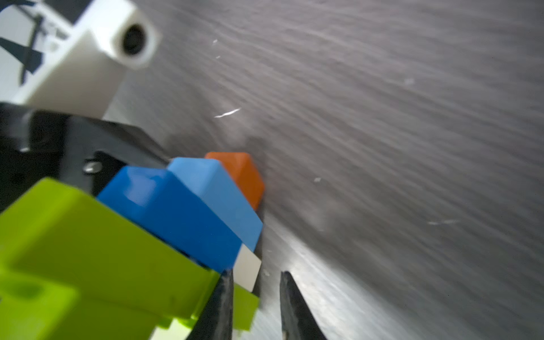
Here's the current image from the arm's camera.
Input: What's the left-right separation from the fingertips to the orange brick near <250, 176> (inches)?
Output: Left 0.6 inches.
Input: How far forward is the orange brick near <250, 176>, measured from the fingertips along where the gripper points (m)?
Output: 0.040 meters.
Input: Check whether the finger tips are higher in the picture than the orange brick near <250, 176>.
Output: No.
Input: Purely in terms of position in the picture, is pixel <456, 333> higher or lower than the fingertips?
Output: Lower.
